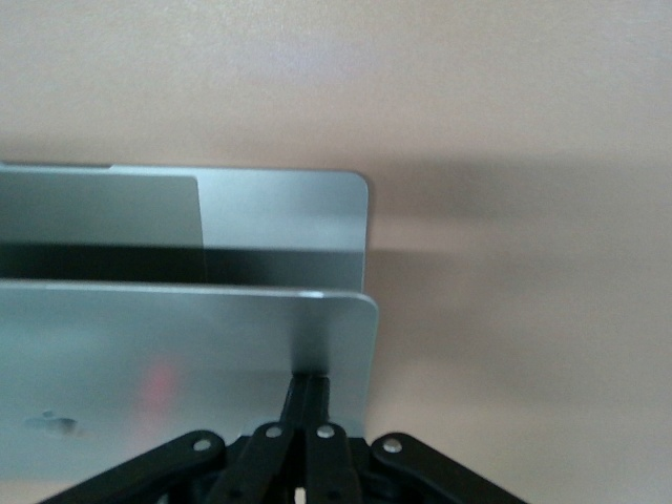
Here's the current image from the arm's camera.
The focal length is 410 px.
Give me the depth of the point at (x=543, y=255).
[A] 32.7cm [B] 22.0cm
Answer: [B] 22.0cm
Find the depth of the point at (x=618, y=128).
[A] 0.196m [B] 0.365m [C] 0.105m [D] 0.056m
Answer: [A] 0.196m
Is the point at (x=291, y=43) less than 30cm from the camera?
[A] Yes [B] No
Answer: [A] Yes
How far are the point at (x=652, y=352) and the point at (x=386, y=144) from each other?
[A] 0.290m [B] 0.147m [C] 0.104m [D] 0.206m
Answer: [D] 0.206m
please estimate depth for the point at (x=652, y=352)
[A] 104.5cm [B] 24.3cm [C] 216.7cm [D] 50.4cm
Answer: [B] 24.3cm
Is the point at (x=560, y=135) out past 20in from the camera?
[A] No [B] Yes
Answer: [A] No
